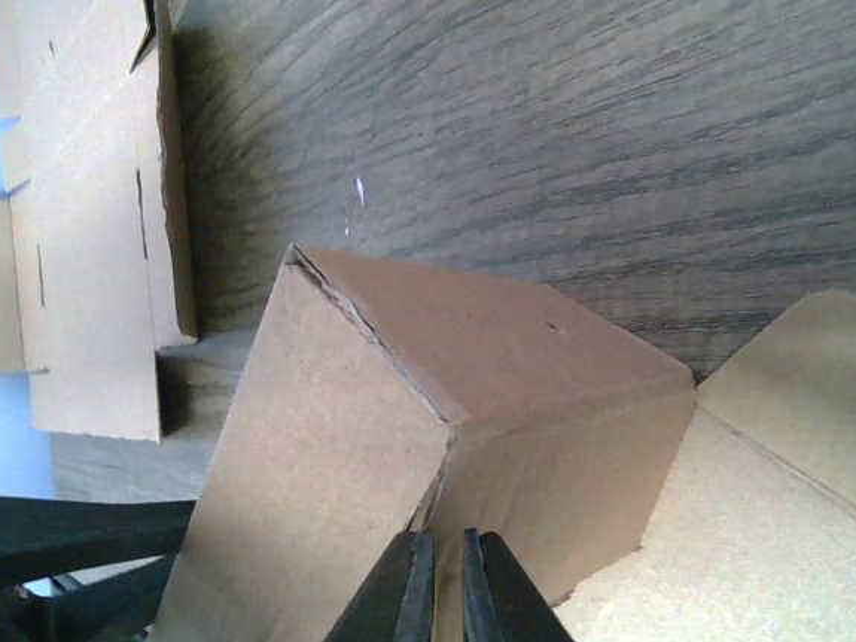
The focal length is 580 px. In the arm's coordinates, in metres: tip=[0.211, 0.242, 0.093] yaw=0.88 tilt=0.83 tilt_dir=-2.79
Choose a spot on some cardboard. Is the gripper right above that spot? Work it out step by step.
Cardboard: pixel (413, 395)
Where the gripper would land: (526, 532)
Offset right in the picture: about 0.001 m
Offset up in the picture: about 0.029 m
Picture right, in the arm's axes = (cos(yaw), sin(yaw)) = (cos(0.88), sin(0.88)) = (0.637, 0.771)
Picture up, in the arm's axes = (-sin(yaw), cos(yaw)) = (-0.771, 0.637)
Move = offset right * picture right + offset up * picture up = 0.001 * (0.637, 0.771) + 0.029 * (-0.771, 0.637) = (-0.022, 0.019) m
Target = tip + move = (0.211, 0.242) + (-0.022, 0.019) = (0.189, 0.261) m
Length of the move = sqrt((-0.022)^2 + 0.019^2) = 0.029 m
Lined up (within 0.02 m)? 0.029 >= 0.02, so no
